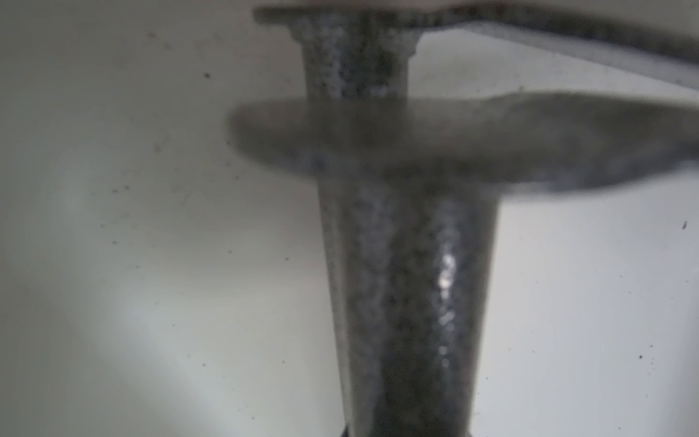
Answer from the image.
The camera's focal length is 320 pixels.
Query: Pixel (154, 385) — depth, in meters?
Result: 0.137 m
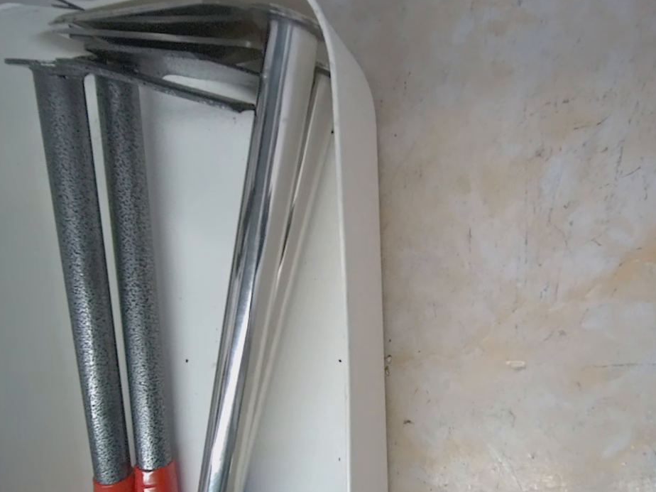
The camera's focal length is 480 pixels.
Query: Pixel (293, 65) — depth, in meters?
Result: 0.213 m
